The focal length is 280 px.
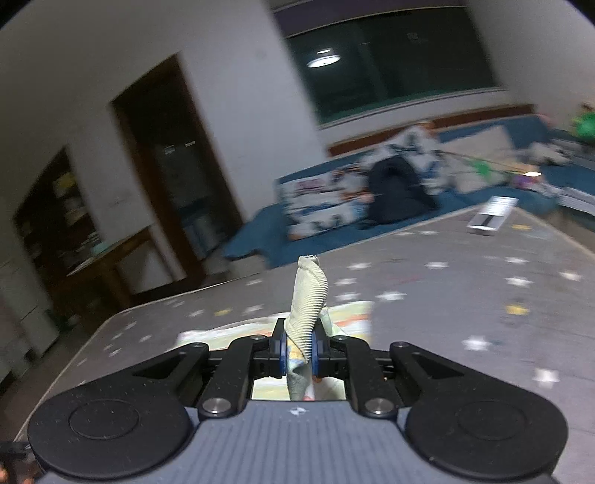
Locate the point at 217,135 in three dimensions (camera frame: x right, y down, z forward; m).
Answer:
(-0.625, -0.946, 1.938)

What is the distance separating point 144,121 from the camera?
2.212 metres

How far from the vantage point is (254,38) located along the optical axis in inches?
62.34

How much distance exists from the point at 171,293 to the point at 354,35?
10.299 ft

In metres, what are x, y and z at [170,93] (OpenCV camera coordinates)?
(-1.147, -1.464, 1.964)

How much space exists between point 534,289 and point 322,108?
8.347ft

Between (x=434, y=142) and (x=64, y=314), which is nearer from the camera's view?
(x=434, y=142)

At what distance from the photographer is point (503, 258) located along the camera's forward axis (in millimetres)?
328

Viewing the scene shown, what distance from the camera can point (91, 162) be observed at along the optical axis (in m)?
2.105

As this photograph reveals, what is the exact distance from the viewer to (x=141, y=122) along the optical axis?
86.31 inches

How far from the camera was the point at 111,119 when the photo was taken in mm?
1912

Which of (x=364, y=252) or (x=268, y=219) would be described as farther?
(x=268, y=219)

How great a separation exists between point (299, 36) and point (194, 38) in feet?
3.375

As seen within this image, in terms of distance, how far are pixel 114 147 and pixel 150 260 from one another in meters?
1.168

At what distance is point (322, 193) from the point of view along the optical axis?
1.749 metres

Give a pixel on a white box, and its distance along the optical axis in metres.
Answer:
[491, 216], 0.420 metres

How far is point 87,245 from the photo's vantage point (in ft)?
6.827
